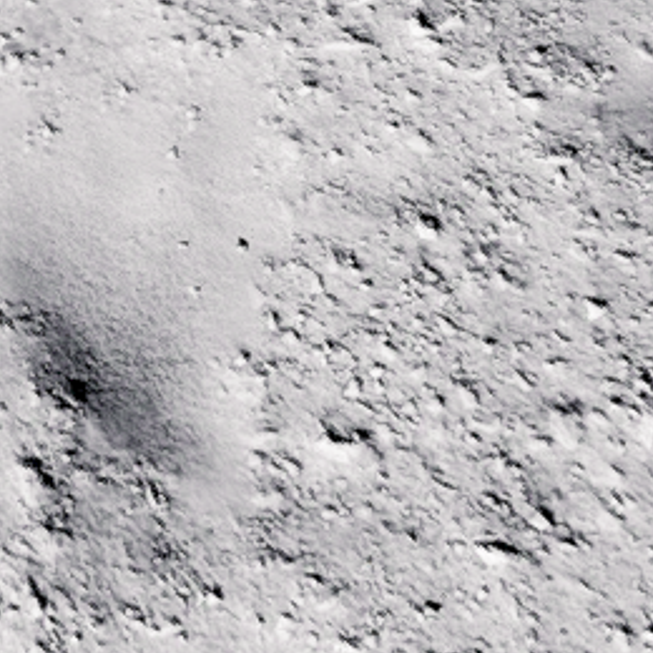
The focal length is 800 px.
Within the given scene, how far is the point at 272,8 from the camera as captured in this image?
3.38 meters

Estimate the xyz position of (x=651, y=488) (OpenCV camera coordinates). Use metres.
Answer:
(1.00, 0.48, 2.95)

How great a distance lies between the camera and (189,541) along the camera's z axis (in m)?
2.89

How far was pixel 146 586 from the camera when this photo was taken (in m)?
2.85

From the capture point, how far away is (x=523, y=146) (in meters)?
3.22

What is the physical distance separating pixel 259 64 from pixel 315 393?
1.40m

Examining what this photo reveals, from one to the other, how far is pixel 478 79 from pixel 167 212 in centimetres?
137

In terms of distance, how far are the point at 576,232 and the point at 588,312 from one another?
30 cm

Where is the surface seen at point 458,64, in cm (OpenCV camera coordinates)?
(53, -109, 331)

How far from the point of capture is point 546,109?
10.7 ft

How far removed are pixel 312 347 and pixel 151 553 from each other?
90 centimetres

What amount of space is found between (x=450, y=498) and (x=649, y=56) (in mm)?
1886

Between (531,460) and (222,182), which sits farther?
(222,182)

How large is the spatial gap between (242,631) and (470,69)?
2.26 m

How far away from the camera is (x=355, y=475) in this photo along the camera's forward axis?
9.66 ft

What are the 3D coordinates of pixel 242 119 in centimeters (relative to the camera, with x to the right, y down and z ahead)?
(-35, -87, 325)

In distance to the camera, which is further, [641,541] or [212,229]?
[212,229]

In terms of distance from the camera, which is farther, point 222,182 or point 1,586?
point 222,182

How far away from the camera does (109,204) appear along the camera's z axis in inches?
125

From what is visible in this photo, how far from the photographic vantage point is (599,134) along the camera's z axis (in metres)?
3.23

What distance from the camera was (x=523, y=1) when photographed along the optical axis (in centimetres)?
338
